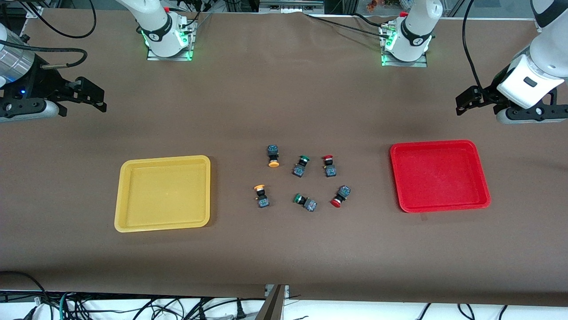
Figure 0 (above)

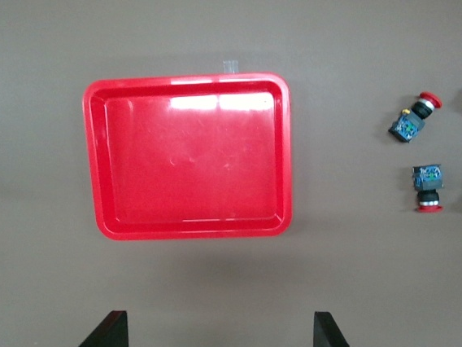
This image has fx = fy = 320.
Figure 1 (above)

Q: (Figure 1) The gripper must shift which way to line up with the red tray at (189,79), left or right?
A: Left, I think.
